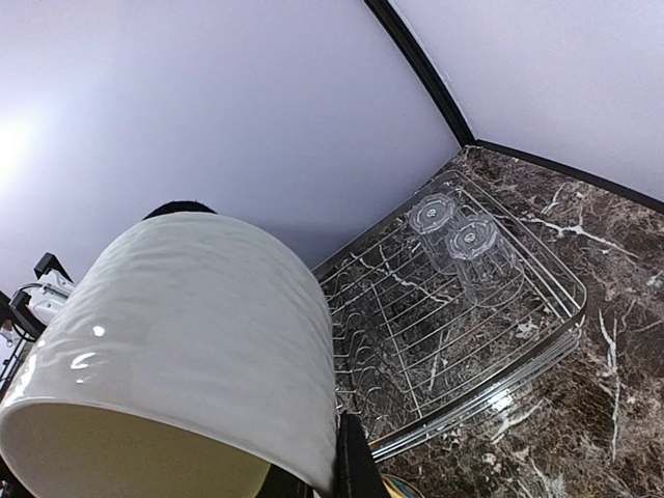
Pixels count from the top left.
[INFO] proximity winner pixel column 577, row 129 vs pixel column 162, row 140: Pixel column 577, row 129.
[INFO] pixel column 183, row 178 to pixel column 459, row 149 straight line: 60.5 centimeters.
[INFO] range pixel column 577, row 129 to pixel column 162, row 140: 69.4 centimeters.
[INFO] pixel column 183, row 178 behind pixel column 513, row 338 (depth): 24.7 centimeters.
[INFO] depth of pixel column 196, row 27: 52.0 centimeters.
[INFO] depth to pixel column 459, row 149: 76.5 centimeters.
